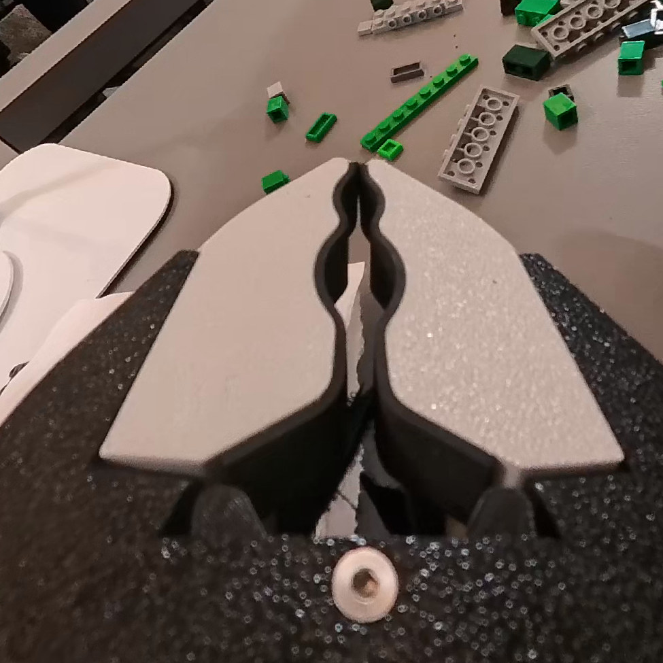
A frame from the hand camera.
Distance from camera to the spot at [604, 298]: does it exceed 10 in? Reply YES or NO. NO.
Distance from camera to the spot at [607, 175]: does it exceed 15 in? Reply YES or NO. NO.
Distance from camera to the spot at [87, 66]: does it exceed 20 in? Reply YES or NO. NO.
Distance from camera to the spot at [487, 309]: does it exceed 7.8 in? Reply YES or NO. NO.
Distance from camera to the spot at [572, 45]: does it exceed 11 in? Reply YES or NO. NO.
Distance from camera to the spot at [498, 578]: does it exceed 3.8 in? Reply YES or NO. NO.
